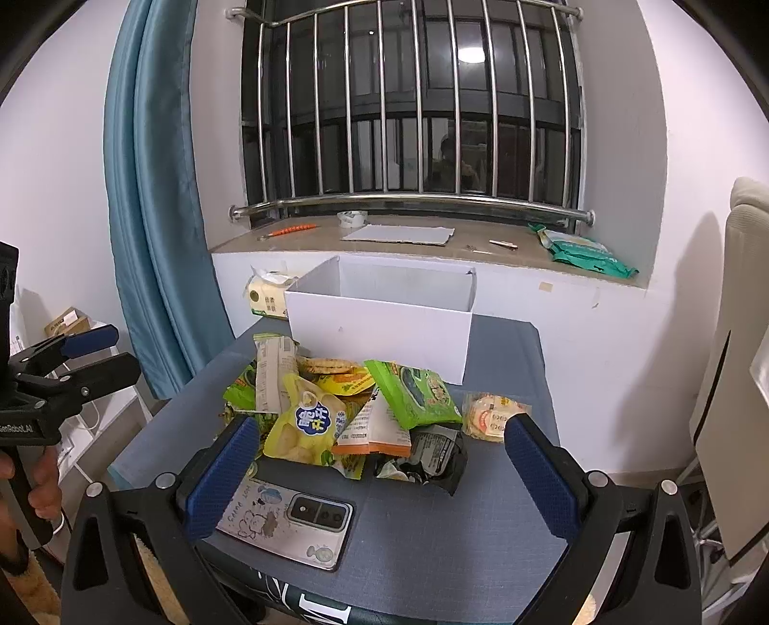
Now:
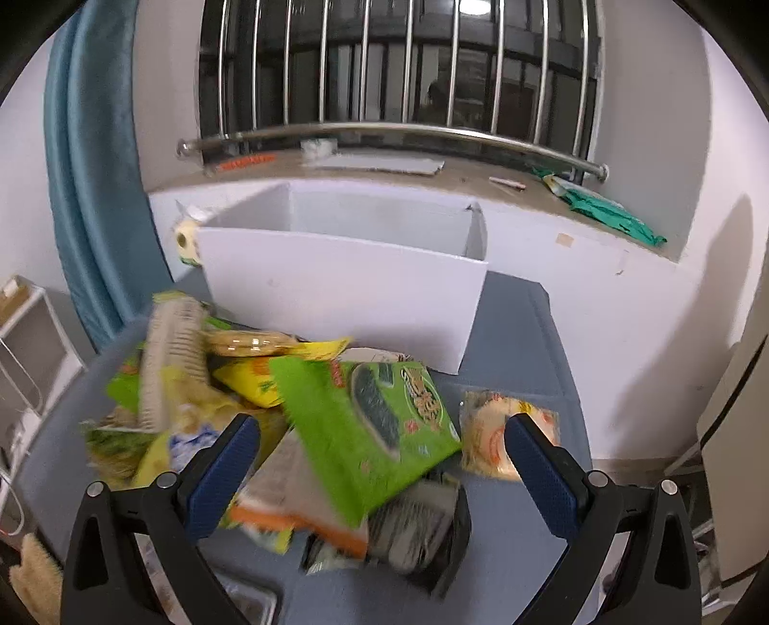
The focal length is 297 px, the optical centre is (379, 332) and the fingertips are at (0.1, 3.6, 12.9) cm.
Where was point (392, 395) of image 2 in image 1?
[420, 384]
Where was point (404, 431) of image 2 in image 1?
[427, 402]
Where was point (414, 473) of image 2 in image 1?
[433, 419]
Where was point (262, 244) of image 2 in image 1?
[335, 305]
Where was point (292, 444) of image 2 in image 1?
[371, 406]
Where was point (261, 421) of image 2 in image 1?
[347, 404]
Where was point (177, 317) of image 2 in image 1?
[281, 349]
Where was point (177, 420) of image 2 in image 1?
[301, 400]
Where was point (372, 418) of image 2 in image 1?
[411, 391]
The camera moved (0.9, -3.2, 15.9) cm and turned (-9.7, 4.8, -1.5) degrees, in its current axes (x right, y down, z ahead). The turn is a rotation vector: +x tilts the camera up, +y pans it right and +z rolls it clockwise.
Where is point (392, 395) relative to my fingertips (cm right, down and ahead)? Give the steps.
In image 1: (420, 384)
Lens distortion: small
Without the rotation = (420, 384) rotated by (9.7, -4.8, 1.5) degrees = (394, 334)
Shift in y = 334 - 395 = -61 px
Pixels from centre = 334 - 332 = 2 px
Depth = (focal length × move down - pixels from centre × move ahead) / shift = (297 × (-3.2) - 2 × 15.9) / (-61) = (-950.4 - 31.8) / (-61) = -982.2 / (-61) = 16.1 cm
Right of the camera = (x - centre x) × depth / focal length = (392 - 379) × 16.1 / 297 = 0.7 cm
Down from the camera = (y - centre y) × depth / focal length = (395 - 332) × 16.1 / 297 = 3.4 cm
Offset = (right, down, depth) - fingertips = (0.7, 3.4, 16.1) - (0.1, 3.6, 12.9) = (0.6, -0.2, 3.2) cm
Would the fingertips close on that exact spot? no
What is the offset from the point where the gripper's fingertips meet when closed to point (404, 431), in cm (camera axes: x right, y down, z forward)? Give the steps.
In image 1: (427, 402)
Lens distortion: small
Without the rotation = (427, 402) rotated by (9.7, -4.8, 1.5) degrees = (400, 351)
Shift in y = 351 - 431 = -80 px
Pixels from centre = 351 - 332 = 19 px
Depth = (focal length × move down - pixels from centre × move ahead) / shift = (297 × (-3.2) - 19 × 15.9) / (-80) = (-950.4 - 302.1) / (-80) = -1252.5 / (-80) = 15.7 cm
Right of the camera ≈ 1.4 cm
Down from the camera ≈ 5.5 cm
Offset = (right, down, depth) - fingertips = (1.4, 5.5, 15.7) - (0.1, 3.6, 12.9) = (1.3, 1.9, 2.8) cm
Would the fingertips close on that exact spot? no
